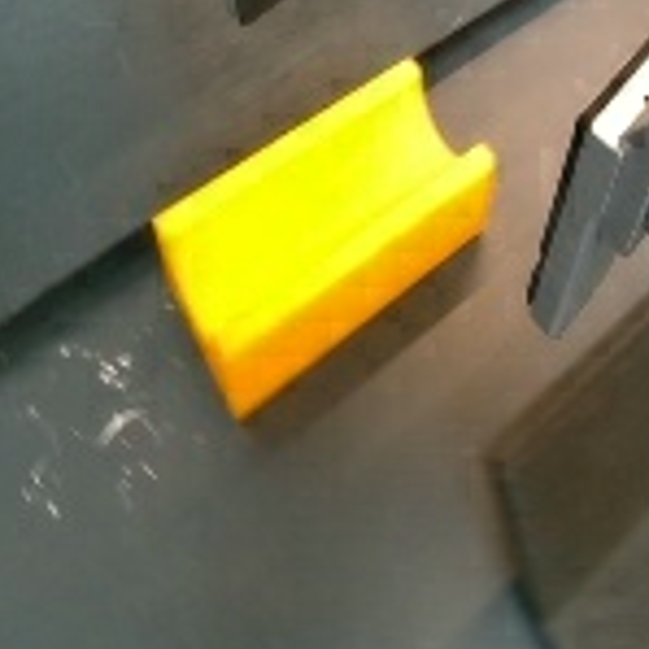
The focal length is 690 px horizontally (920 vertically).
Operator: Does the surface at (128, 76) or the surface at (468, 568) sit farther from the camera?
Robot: surface at (128, 76)
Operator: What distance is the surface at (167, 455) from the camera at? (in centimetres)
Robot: 20.7
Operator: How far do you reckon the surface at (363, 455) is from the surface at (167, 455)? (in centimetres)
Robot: 5.8
